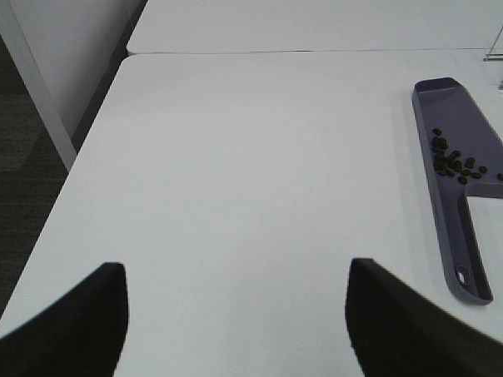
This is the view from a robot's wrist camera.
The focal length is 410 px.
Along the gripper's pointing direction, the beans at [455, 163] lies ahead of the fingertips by 35.3cm.
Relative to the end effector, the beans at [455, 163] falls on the right.
